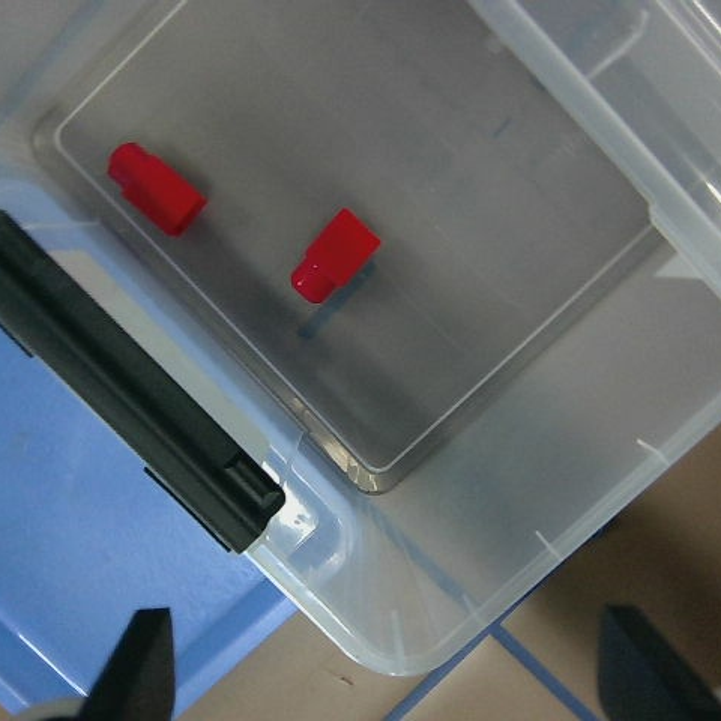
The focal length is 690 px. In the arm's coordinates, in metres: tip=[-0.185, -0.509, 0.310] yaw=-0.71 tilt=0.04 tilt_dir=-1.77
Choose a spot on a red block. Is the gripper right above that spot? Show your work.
Red block: at (153, 187)
Going straight down, the gripper lands at: (345, 384)
Offset right in the image ≈ -0.114 m
Offset up in the image ≈ 0.128 m
Image right, in the arm's axes = (cos(yaw), sin(yaw)) = (cos(-0.71), sin(-0.71)) = (0.758, -0.652)
Image up, in the arm's axes = (-sin(yaw), cos(yaw)) = (0.652, 0.758)
Move = offset right × image right + offset up × image up = -0.114 × (0.758, -0.652) + 0.128 × (0.652, 0.758) = (-0.003, 0.171) m
Goal = tip + move = (-0.185, -0.509) + (-0.003, 0.171) = (-0.188, -0.338) m
Length of the move = √((-0.003)² + 0.171²) = 0.171 m
Lined up (within 0.02 m)? 0.171 ≥ 0.02, so no
